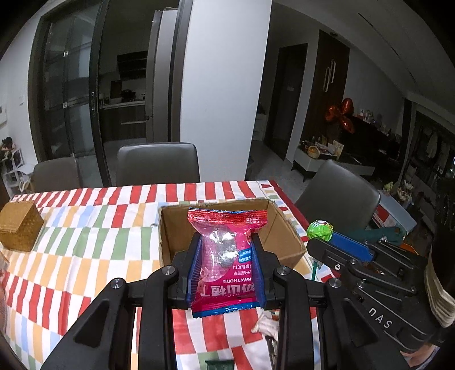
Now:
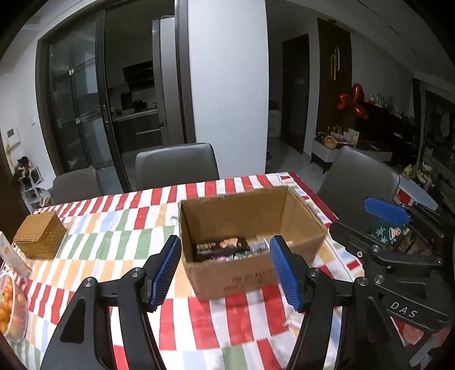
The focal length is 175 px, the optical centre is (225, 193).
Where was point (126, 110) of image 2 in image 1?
[113, 99]
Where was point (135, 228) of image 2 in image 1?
[113, 226]
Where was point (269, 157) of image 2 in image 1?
[250, 160]
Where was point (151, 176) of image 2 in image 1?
[132, 172]
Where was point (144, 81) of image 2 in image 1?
[136, 71]
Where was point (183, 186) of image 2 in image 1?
[163, 186]
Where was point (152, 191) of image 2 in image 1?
[132, 187]
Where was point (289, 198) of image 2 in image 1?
[270, 211]
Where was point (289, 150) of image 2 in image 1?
[270, 154]
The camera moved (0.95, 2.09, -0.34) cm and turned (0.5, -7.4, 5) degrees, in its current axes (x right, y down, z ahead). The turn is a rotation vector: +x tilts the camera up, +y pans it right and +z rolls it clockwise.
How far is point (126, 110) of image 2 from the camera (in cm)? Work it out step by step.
Match in image 1: (113, 99)
Lens distortion: too large to triangulate
Depth ≈ 287.7 cm
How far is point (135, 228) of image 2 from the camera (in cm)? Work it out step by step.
Match in image 1: (113, 226)
Lens distortion: too large to triangulate
Depth ≈ 47.5 cm
